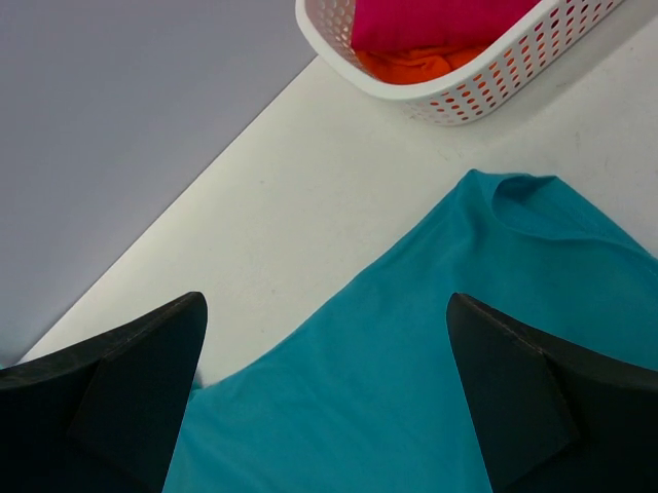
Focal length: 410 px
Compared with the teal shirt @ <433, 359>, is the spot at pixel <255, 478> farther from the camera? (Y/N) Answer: Y
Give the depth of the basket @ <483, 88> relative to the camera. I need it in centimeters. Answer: 28.6
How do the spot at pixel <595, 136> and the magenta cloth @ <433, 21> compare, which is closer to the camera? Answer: spot at pixel <595, 136>
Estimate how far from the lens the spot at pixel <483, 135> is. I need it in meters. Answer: 0.328
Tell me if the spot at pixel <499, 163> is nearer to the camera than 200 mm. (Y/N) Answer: N
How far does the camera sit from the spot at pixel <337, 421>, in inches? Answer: 12.6
